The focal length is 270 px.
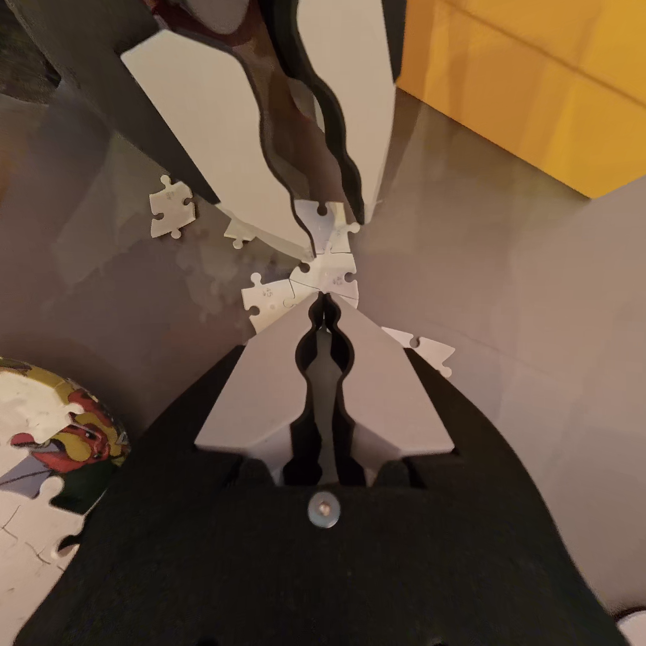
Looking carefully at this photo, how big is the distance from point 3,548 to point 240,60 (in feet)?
0.792

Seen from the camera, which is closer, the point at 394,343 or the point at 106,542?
the point at 106,542

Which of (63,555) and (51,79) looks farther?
(51,79)

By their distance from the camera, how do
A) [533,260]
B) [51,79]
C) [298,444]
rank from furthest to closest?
[51,79] > [533,260] > [298,444]

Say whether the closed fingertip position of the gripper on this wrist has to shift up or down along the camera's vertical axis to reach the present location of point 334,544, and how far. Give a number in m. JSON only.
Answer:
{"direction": "down", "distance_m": 0.052}

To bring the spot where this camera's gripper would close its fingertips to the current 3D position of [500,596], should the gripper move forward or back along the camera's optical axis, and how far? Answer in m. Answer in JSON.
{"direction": "back", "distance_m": 0.112}

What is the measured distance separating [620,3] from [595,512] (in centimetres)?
20.5

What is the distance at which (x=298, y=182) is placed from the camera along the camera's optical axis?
16.5 cm

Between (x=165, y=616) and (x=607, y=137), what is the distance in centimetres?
20.7

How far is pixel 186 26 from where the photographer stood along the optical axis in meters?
0.086

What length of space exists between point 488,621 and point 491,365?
0.129 m

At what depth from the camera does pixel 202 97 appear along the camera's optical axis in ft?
0.249

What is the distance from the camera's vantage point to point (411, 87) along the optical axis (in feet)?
0.521

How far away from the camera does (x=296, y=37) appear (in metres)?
0.076

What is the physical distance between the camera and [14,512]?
0.145m

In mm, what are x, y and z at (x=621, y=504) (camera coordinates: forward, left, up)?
(134, -148, -90)

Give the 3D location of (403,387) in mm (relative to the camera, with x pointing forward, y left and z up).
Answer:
(80, -24, -19)

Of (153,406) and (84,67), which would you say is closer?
(84,67)

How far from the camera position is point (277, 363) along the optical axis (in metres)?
0.088

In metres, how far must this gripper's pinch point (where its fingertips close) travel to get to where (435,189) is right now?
0.091

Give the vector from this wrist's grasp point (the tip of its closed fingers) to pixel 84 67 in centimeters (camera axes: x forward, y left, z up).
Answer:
(-8.9, 5.7, 4.6)

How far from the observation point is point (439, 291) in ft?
0.500

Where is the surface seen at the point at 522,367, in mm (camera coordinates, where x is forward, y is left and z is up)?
(145, -106, -24)

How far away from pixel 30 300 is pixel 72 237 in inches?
1.85

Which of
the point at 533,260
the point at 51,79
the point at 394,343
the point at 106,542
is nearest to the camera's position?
the point at 106,542

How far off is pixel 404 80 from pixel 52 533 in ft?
0.826

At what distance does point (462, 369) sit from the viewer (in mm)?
147
